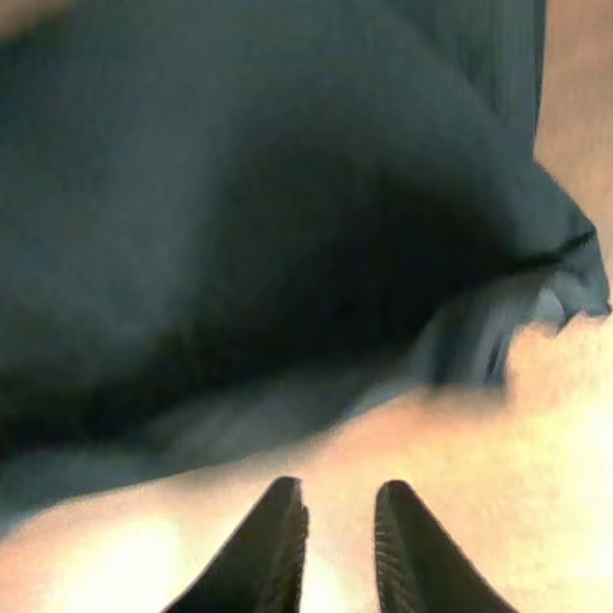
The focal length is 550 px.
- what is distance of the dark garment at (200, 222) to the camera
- 417 mm
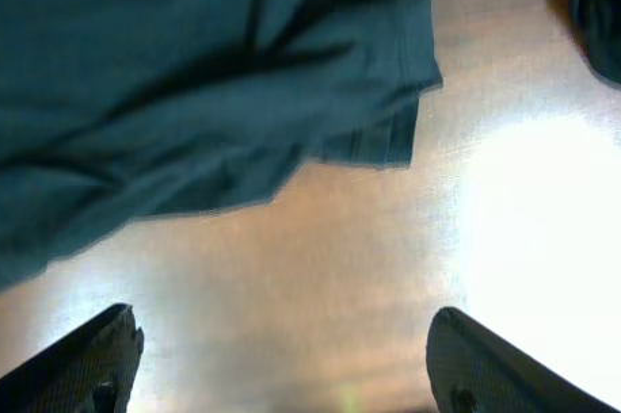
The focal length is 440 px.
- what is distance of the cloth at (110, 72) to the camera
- 321 mm
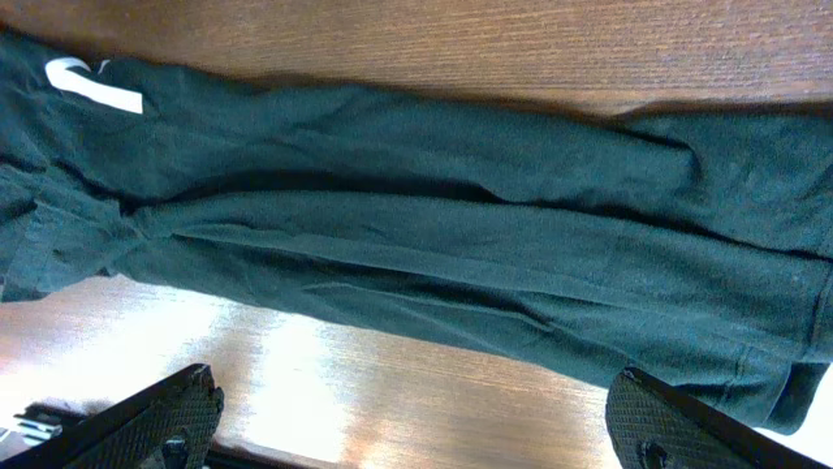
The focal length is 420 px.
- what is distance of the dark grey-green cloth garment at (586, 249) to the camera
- 248 mm
